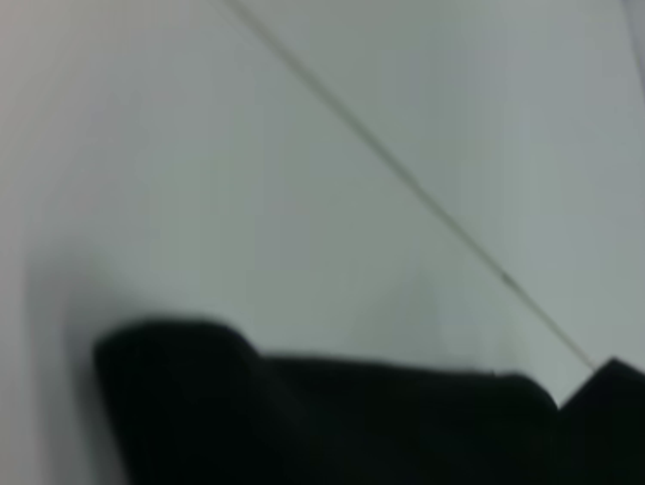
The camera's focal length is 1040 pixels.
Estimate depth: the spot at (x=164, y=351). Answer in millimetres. ~221 millimetres
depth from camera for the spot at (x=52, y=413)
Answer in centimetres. ~20.8 centimetres
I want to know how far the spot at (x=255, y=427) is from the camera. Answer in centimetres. ~22.5 centimetres
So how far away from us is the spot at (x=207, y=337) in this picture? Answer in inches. ~9.0 inches
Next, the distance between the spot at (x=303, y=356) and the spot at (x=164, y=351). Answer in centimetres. ~8.8 centimetres
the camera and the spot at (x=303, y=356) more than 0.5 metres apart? no
